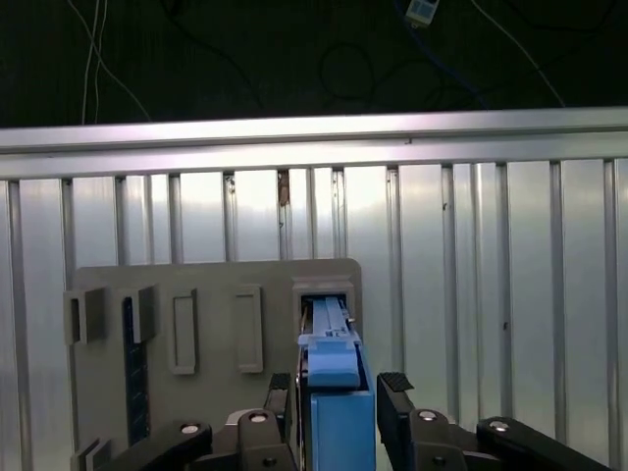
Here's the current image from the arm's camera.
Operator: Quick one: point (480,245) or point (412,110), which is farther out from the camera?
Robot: point (412,110)
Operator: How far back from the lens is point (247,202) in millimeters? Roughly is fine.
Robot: approx. 283 mm
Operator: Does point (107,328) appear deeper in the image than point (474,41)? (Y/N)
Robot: N
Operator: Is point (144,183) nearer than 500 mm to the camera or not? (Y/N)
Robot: Y
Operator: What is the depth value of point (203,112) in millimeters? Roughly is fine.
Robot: approx. 1121 mm
